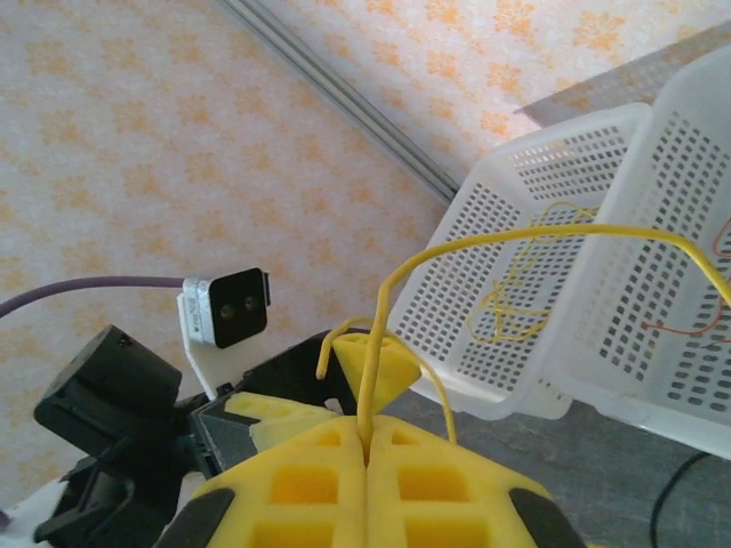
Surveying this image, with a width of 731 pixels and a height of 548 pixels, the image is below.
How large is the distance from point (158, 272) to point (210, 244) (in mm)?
90

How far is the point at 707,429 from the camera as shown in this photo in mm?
248

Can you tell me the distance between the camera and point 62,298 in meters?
0.638

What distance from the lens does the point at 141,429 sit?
0.277 metres

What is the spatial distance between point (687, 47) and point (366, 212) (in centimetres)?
53.6

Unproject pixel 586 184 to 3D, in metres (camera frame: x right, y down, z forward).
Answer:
(0.268, -0.107, 0.550)

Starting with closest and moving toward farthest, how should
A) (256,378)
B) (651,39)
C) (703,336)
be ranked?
(256,378) < (703,336) < (651,39)

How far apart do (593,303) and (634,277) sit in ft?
0.168

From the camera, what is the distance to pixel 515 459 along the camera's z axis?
17.84 inches

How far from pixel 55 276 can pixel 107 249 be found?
0.252 ft

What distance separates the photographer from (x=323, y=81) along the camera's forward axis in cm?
78.3

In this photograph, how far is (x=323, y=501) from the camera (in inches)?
2.85

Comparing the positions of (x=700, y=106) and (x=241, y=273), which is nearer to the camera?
(x=241, y=273)

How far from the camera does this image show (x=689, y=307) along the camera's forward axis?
1.285 feet

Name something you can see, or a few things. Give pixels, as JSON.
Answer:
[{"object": "yellow cable", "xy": [549, 231]}]

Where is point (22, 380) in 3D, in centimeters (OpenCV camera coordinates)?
(-48.7, 15.5, 61.9)

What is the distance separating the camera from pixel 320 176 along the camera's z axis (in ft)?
2.660

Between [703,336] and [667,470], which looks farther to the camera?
[703,336]
